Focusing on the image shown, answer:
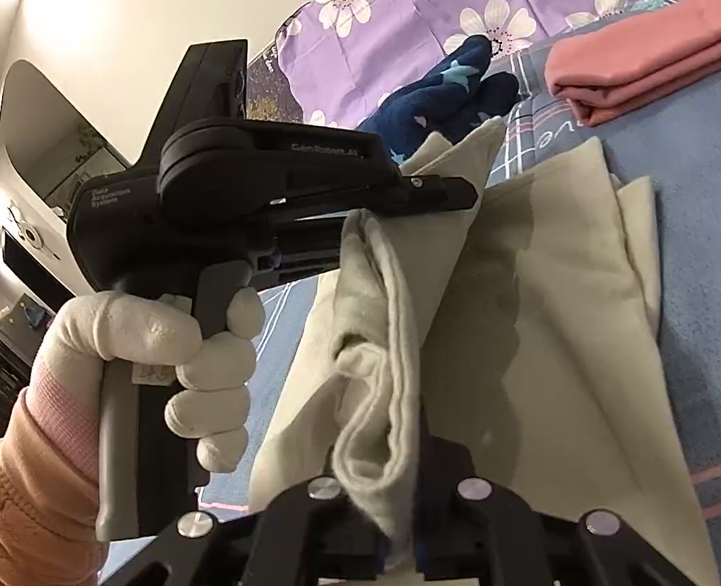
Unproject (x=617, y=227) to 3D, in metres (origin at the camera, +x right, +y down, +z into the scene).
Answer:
(0.126, -0.033, 0.175)

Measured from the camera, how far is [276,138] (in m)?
0.13

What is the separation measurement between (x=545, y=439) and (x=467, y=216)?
0.12 metres

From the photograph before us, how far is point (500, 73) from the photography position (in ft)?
1.48

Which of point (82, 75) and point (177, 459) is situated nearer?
point (177, 459)

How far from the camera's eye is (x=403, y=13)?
0.88 metres

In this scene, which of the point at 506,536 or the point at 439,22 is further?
the point at 439,22

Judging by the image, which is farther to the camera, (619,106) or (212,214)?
(619,106)

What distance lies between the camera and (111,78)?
1.47 m

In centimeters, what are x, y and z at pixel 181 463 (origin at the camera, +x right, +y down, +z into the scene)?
(-6.4, 6.0, 12.9)

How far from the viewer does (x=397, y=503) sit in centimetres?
7.9

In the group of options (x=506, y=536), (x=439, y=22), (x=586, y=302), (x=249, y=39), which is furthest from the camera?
(x=249, y=39)

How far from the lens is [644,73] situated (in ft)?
0.67

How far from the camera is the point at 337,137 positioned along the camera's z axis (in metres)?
0.14

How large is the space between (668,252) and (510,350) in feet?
0.30

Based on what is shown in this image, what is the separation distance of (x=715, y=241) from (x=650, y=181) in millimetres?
57

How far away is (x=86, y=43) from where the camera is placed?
1.35 m

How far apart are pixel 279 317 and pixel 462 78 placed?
34.0cm

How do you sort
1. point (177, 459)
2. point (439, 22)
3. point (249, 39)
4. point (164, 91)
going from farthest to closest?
point (164, 91) > point (249, 39) > point (439, 22) > point (177, 459)

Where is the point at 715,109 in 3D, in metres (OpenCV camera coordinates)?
(0.212, -0.115, 0.164)

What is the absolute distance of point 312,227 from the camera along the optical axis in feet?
0.69

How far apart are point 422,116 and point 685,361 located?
1.146 feet

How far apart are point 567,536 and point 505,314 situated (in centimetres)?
14.1
